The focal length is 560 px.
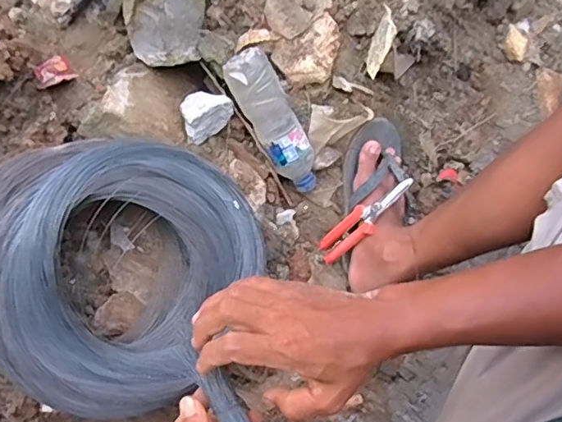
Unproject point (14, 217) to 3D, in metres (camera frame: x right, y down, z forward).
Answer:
(-0.321, 0.007, 0.656)

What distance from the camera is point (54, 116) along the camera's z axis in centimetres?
77.2

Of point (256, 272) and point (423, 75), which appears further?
point (423, 75)

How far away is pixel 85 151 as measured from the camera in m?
0.691

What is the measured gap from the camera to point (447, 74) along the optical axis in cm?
92.0

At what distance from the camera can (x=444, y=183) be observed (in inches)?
37.52

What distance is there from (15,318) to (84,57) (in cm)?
38.1

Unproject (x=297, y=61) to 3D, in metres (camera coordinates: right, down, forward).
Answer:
(0.023, -0.217, 0.819)

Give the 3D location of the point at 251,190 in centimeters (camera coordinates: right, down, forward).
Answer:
(-4.4, -3.1, 82.5)

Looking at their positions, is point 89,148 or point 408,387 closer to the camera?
point 89,148

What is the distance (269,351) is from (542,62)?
0.851m

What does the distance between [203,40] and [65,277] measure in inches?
15.50

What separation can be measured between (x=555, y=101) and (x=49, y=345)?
0.916 meters

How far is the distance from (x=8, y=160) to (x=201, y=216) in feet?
0.865

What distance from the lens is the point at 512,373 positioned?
526mm

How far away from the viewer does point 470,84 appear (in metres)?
0.949

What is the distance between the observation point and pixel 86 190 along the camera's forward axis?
65.5cm

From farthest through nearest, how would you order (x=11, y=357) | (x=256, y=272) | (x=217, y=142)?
(x=217, y=142) → (x=256, y=272) → (x=11, y=357)

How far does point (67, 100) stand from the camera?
0.775 metres

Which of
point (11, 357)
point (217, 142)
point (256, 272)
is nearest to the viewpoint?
point (11, 357)

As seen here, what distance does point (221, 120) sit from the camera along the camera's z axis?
82.5 cm

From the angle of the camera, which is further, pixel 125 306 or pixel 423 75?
pixel 423 75

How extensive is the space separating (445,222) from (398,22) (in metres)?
0.294
